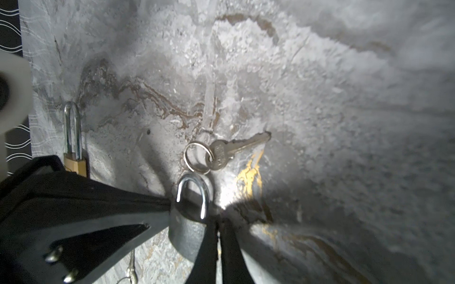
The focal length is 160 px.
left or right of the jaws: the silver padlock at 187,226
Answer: To reach the silver padlock at 187,226, the hand has to go left.
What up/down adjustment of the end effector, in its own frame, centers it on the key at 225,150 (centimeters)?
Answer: The gripper's vertical error to the key at 225,150, expressed in its own frame, is 3.9cm up.
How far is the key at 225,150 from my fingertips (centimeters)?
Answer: Measured at the fingertips, my distance to the key at 225,150 is 4.4cm.
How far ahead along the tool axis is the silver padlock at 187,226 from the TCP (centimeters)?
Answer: Moving straight along its axis, the tool tip reaches the level of the silver padlock at 187,226 after 0.5cm.
